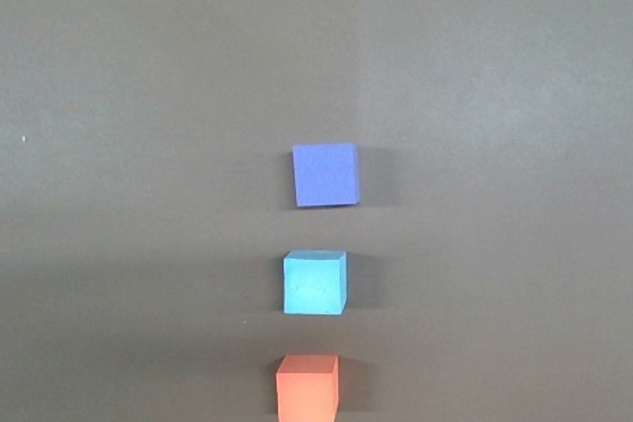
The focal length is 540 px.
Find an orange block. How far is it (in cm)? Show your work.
Pixel: (306, 377)
Opposite edges: (277, 389), (337, 389)
Span in the image = 337 − 277 = 60 px
True span ≈ 6.6 cm
Distance from the camera = focal length × true span / span in the image = 540 × 6.6 / 60 = 59.4 cm
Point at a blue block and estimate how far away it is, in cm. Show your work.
Pixel: (313, 273)
Opposite edges: (284, 282), (345, 282)
Span in the image = 345 − 284 = 61 px
True span ≈ 6.3 cm
Distance from the camera = focal length × true span / span in the image = 540 × 6.3 / 61 = 55.8 cm
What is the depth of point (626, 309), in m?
0.632
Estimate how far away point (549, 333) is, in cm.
63.9
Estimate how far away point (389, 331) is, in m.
0.641
